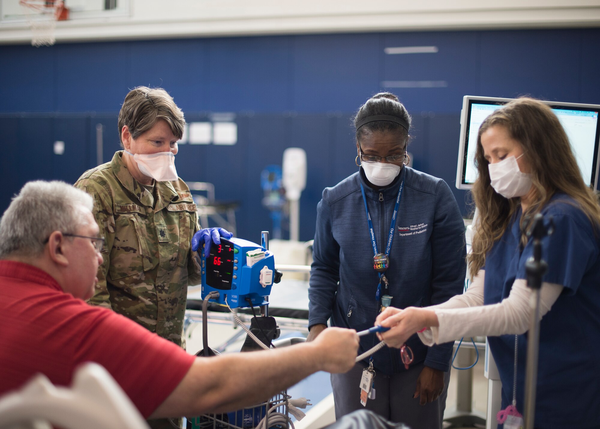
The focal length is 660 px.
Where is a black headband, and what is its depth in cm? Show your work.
Pixel: (383, 119)
Edge pixels: (356, 124), (405, 121)
Size in pixels = sqrt((405 - 356)^2 + (124 - 121)^2) = 49 px
Physical size: about 13.7 cm
Distance = focal length * physical size / size in pixels = 660 * 13.7 / 49 = 184.5 cm
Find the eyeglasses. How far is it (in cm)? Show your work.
Pixel: (93, 239)
Edge pixels: (44, 240), (103, 243)
Size in pixels = sqrt((103 - 44)^2 + (243 - 240)^2) = 59 px
Physical size: about 14.3 cm
Distance = focal length * physical size / size in pixels = 660 * 14.3 / 59 = 160.0 cm
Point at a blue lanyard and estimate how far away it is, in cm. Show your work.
Pixel: (390, 229)
Edge pixels: (376, 299), (402, 179)
Size in pixels = sqrt((402 - 376)^2 + (299 - 179)^2) = 123 px
Physical size: about 34.6 cm
Distance = focal length * physical size / size in pixels = 660 * 34.6 / 123 = 185.7 cm
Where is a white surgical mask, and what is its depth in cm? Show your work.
Pixel: (156, 165)
Edge pixels: (124, 151), (176, 172)
Size in pixels = sqrt((176 - 124)^2 + (172 - 151)^2) = 56 px
Physical size: about 16.6 cm
Distance = focal length * physical size / size in pixels = 660 * 16.6 / 56 = 195.6 cm
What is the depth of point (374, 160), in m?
1.85
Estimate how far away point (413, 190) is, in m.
1.87
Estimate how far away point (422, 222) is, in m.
1.83
